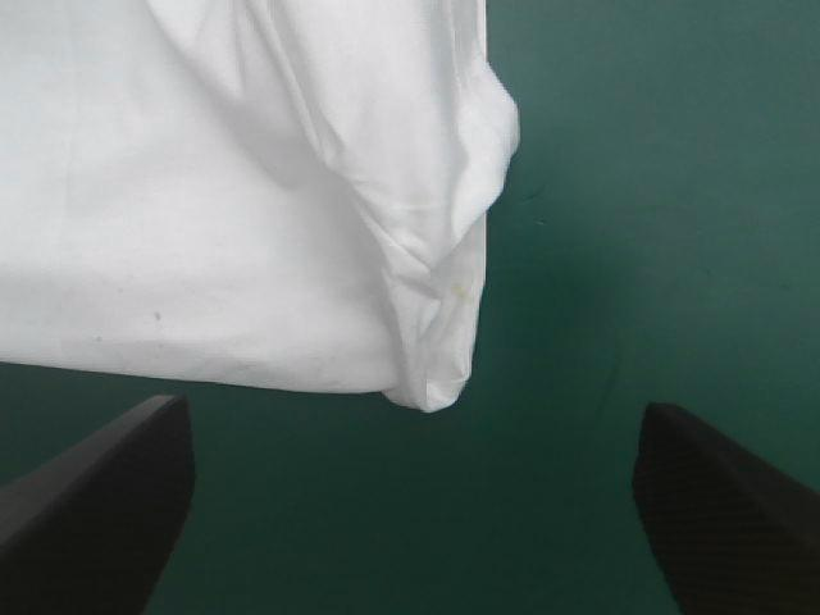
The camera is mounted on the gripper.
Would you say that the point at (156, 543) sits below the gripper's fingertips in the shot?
yes
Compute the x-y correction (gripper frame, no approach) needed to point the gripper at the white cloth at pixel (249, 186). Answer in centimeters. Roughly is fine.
6 left and 2 up
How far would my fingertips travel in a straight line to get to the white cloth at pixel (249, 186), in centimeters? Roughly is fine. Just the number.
14
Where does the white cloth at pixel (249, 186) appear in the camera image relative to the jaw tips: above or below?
above
